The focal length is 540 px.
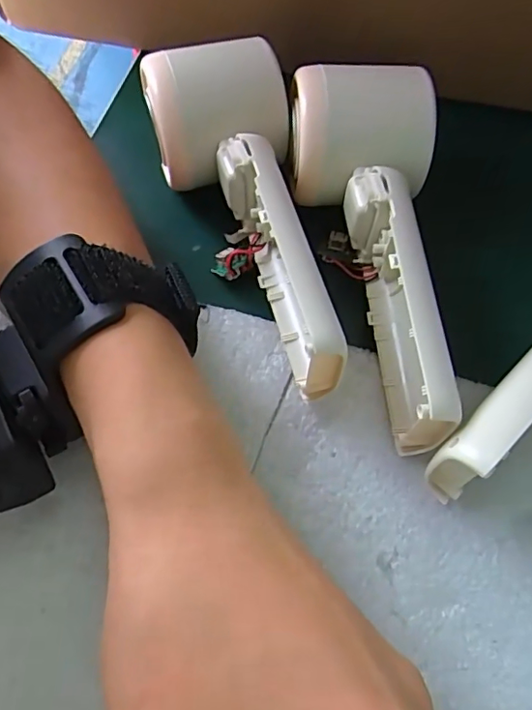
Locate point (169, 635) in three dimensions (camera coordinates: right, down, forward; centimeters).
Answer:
(-2.1, 6.0, 11.5)

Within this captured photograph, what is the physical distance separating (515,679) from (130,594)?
129mm

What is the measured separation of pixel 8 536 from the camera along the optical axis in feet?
0.621

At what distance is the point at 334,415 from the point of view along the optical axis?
204 mm

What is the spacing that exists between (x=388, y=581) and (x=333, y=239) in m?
0.142

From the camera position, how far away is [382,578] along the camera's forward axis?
18.3 centimetres

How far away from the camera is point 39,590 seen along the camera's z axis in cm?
18.2

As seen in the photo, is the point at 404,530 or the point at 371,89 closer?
the point at 404,530

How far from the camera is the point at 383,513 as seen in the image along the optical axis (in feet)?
0.626

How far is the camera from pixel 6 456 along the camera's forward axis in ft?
0.522

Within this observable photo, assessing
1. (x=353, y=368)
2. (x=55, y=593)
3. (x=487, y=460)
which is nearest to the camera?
(x=487, y=460)

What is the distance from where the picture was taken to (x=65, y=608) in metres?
0.179

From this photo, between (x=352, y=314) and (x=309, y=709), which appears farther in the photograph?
(x=352, y=314)

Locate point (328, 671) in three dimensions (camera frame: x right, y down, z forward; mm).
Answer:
(13, 67, 115)

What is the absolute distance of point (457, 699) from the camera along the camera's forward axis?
0.555ft

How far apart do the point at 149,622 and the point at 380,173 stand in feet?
0.552

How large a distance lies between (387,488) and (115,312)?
113 mm

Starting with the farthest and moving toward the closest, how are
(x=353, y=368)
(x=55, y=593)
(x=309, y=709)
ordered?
(x=353, y=368) → (x=55, y=593) → (x=309, y=709)

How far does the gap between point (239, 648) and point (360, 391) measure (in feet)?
0.374

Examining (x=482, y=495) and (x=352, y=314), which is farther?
(x=352, y=314)

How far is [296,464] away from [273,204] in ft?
0.311

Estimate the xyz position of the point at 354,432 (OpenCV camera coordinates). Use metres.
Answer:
(0.033, 0.029, 0.202)

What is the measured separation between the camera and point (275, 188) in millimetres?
200
